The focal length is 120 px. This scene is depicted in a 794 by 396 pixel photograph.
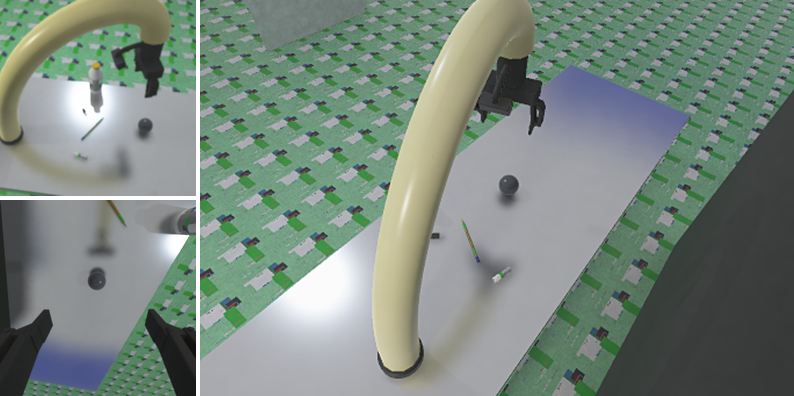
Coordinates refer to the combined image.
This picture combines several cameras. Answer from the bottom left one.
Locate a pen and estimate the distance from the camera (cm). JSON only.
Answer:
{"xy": [117, 212], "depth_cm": 29.1}

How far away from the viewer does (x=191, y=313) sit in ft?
3.966

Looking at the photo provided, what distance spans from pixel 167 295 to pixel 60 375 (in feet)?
3.588

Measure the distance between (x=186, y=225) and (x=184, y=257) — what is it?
87.1 centimetres

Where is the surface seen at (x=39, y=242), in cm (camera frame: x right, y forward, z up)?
(-16.9, 33.6, 16.1)

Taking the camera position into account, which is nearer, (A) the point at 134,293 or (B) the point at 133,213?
(B) the point at 133,213

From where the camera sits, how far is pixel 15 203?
0.966ft

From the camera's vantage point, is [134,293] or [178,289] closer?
[134,293]

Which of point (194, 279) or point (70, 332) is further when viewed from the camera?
point (194, 279)

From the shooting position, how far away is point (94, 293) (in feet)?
1.342

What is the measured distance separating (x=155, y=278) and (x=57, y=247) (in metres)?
0.320

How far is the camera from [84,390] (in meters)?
2.025

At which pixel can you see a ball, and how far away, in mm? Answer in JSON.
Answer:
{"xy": [96, 281], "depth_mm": 329}

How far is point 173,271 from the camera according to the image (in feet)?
3.295

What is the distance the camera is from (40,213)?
303mm

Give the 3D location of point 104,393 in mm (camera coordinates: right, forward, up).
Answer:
(115, 2053, -1689)

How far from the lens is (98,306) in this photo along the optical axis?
0.434 metres

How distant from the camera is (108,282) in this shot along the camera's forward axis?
1.275 ft

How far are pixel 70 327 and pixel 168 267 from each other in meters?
0.419
